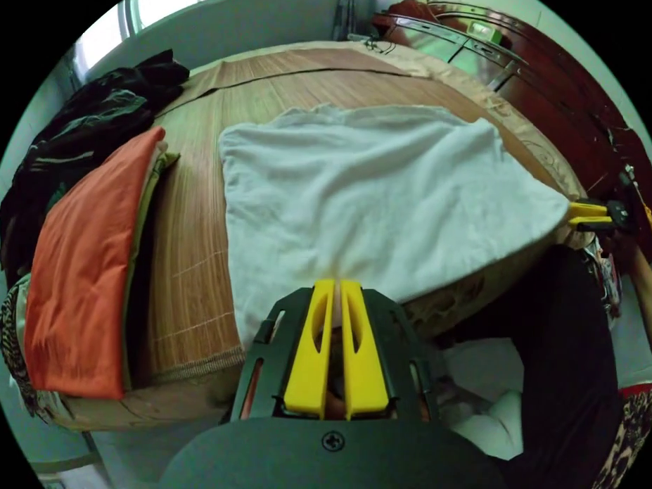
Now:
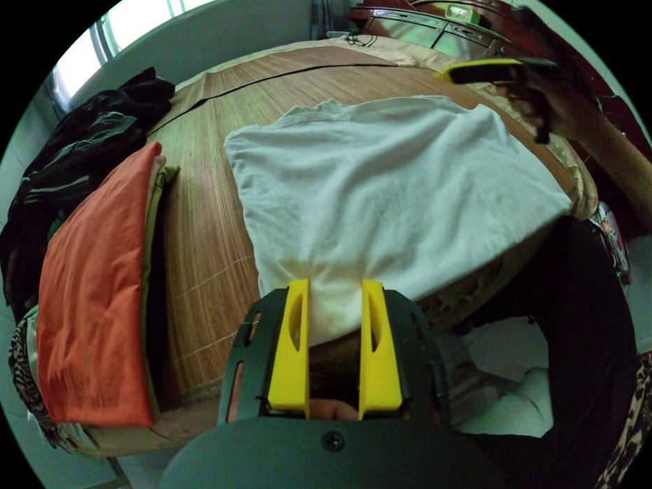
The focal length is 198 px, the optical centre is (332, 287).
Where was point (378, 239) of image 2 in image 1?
[352, 243]
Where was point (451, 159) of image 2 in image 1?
[440, 170]
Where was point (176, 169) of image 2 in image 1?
[177, 156]
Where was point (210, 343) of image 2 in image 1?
[185, 328]
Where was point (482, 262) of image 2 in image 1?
[456, 275]
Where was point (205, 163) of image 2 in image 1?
[202, 155]
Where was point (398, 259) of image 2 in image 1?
[372, 266]
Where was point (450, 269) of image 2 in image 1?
[422, 279]
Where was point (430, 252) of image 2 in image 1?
[406, 261]
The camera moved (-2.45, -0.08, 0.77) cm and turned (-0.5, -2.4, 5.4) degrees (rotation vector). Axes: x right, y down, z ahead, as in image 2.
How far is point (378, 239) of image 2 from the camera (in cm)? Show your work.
Match in image 1: (352, 243)
Lens distortion: small
With the camera's turn undone = (352, 243) rotated by (0.5, 2.4, -5.4) degrees = (356, 239)
Disparity in x = 356 - 378 = -22 px
Pixels from centre = 356 - 332 = 24 px
Depth = (focal length × move right - pixels from centre × move ahead) / disparity = (198 × (-2.45) - 24 × 0.77) / (-22) = (-485.1 - 18.48) / (-22) = -503.58 / (-22) = 22.9 cm
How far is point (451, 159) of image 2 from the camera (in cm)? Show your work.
Match in image 1: (440, 170)
Lens distortion: too large to triangulate
Estimated depth ≈ 28.4 cm
